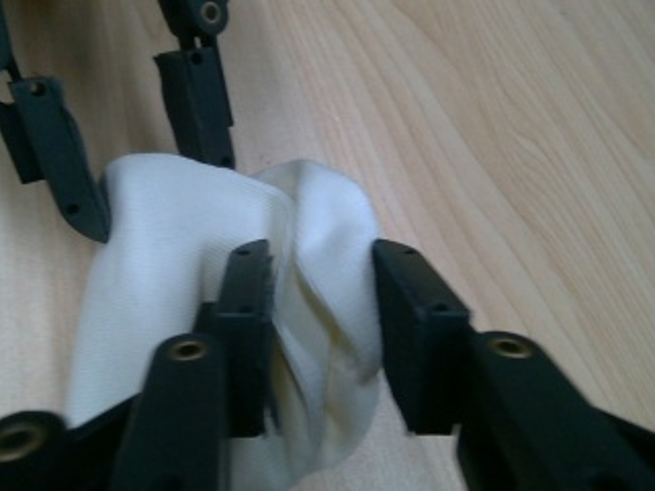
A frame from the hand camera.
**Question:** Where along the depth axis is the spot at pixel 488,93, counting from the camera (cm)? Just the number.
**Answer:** 21.4

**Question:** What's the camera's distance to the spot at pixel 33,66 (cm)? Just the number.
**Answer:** 13.2

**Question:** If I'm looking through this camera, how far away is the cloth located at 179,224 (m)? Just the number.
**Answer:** 0.088

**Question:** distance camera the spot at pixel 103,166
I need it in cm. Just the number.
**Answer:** 12.9

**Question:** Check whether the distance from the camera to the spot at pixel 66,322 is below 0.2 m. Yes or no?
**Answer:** Yes.

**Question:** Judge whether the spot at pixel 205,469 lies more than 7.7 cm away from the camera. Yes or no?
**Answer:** No.

